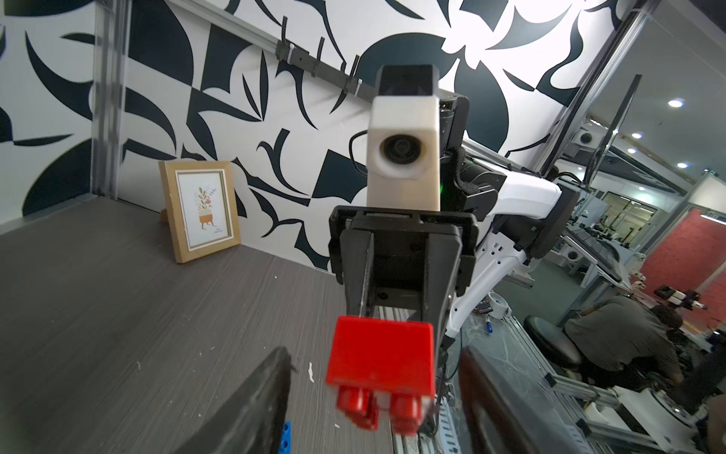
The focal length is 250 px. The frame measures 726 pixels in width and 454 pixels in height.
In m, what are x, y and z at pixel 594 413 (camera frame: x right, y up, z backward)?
(0.624, -0.508, -0.703)

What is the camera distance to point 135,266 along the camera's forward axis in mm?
488

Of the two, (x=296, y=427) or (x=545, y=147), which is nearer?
(x=296, y=427)

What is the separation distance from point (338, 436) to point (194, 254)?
448 mm

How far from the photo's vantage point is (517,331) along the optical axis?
0.904 m

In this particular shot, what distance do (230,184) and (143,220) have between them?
0.205m

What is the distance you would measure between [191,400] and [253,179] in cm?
49.1

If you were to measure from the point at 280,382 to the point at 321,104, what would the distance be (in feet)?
2.131

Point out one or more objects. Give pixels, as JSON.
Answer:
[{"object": "red brick", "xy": [380, 354]}]

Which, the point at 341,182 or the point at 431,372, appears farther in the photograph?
the point at 341,182

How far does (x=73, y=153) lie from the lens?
573 millimetres

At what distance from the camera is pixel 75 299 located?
15.62 inches

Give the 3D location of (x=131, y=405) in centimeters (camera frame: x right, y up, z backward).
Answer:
(-30.2, -22.2, -32.2)

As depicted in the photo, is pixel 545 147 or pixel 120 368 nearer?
pixel 120 368

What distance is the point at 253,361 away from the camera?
43.3 cm

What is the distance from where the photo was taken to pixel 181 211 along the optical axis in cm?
54.6

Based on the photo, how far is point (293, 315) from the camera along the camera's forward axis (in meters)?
0.551

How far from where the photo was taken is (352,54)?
23.53 inches
